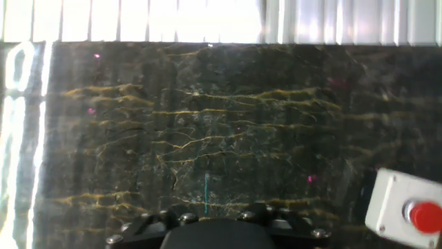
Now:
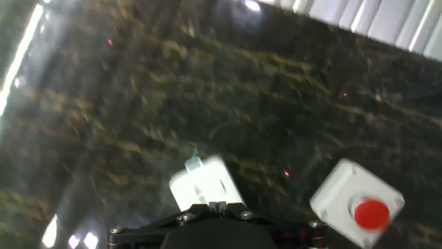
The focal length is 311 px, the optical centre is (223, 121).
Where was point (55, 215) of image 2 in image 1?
out of view
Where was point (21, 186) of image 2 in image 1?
out of view
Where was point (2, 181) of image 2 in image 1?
out of view
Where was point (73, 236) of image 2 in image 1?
out of view
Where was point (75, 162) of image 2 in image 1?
out of view
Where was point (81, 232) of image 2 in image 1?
out of view
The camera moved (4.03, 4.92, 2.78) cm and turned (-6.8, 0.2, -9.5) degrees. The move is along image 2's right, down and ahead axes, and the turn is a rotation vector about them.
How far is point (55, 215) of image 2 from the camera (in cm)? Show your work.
In image 1: out of view, so can't triangulate
Estimated depth: about 41.1 cm
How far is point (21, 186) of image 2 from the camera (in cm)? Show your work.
In image 1: out of view, so can't triangulate
Estimated depth: about 41.1 cm
